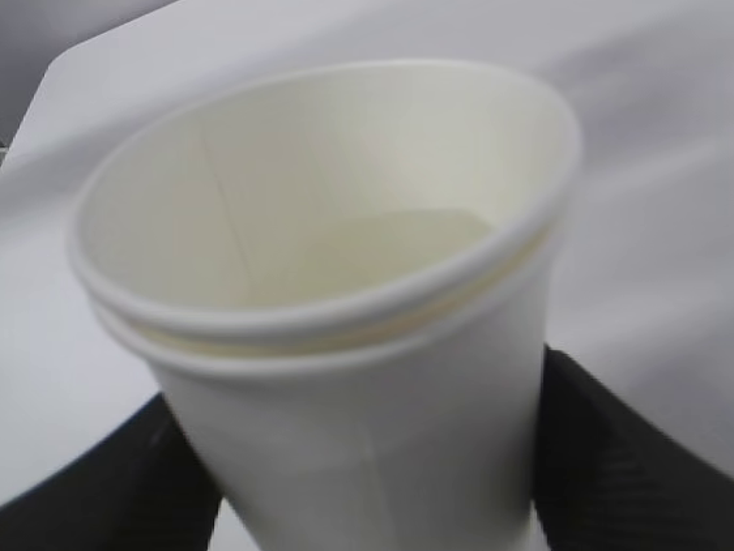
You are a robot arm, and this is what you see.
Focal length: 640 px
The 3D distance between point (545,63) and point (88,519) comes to 12.6 inches.
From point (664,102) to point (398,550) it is 9.8 inches.
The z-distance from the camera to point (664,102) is 10.9 inches.
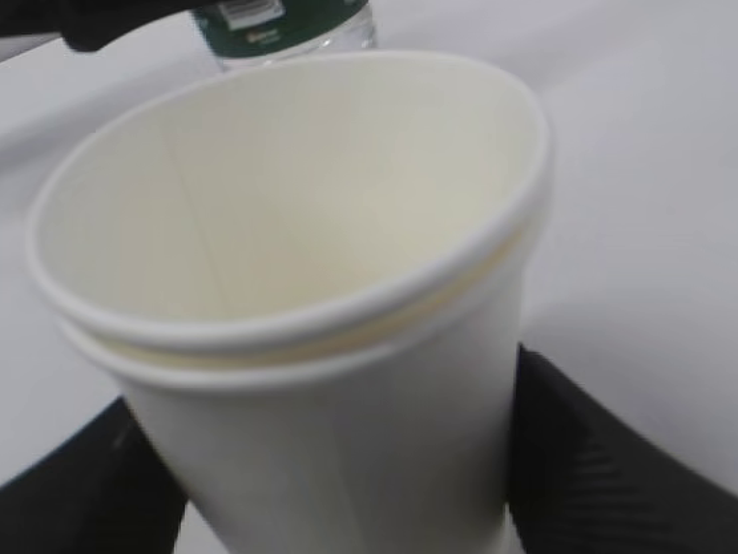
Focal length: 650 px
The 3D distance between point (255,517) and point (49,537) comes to 1.1 inches.
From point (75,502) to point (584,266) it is 6.9 inches.
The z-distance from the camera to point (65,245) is 3.5 inches.
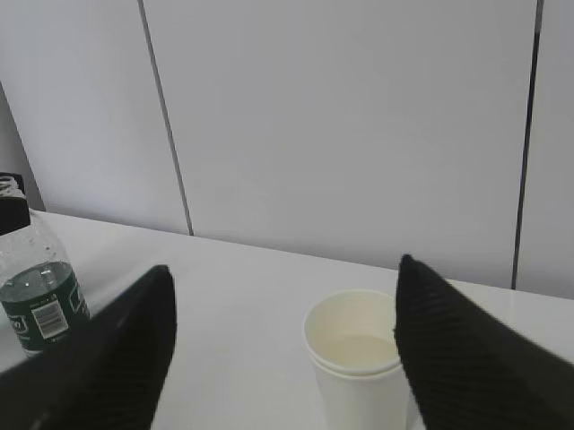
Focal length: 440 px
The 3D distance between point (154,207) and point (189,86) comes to 8.1 inches.
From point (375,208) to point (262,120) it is 6.3 inches.
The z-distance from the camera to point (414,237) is 18.9 inches.
